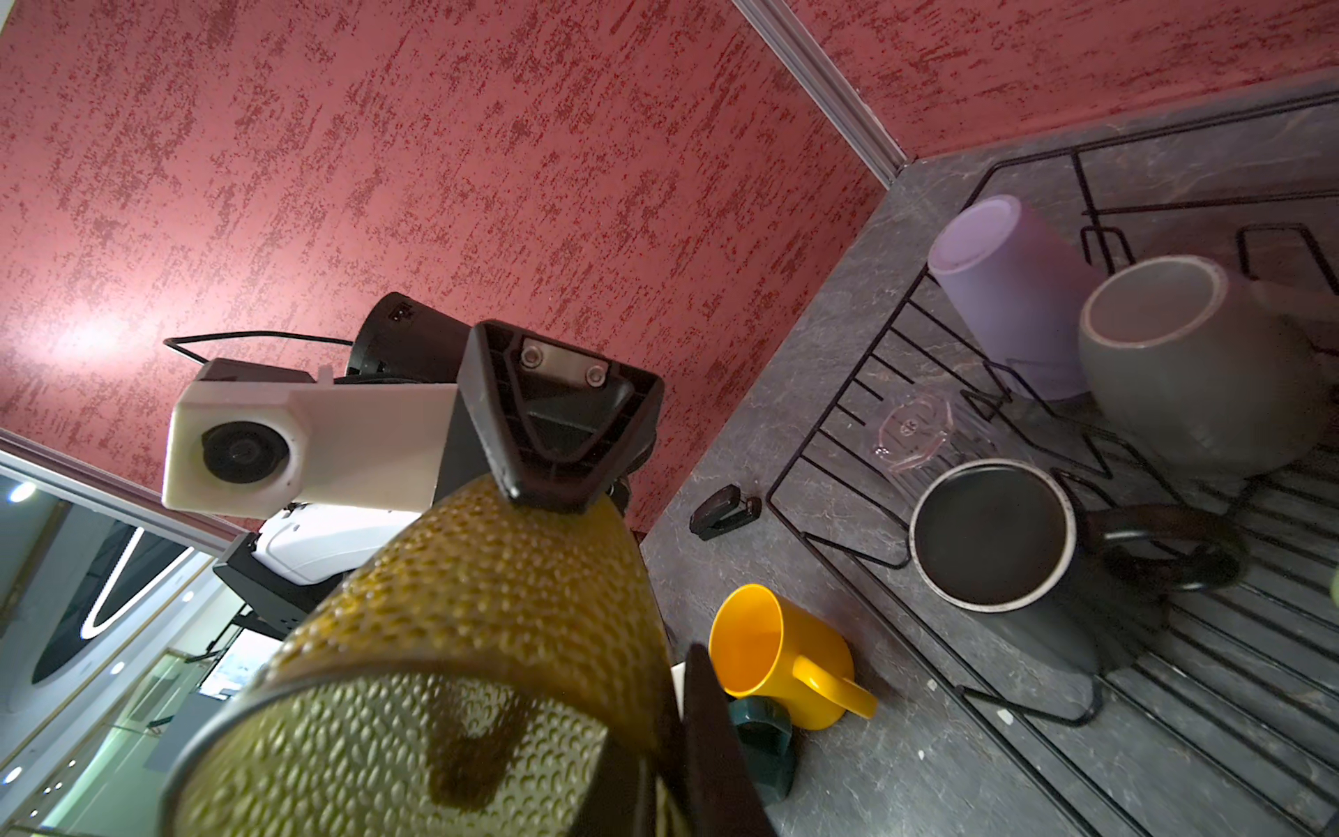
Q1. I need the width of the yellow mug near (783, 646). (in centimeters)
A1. 7.0 centimeters.

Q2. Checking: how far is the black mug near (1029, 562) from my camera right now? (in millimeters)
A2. 226 millimeters.

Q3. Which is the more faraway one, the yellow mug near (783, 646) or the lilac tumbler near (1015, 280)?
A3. The yellow mug.

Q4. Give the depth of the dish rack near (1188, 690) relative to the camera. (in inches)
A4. 9.7 inches.

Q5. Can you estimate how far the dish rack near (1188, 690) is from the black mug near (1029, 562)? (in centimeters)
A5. 12.3 centimeters.

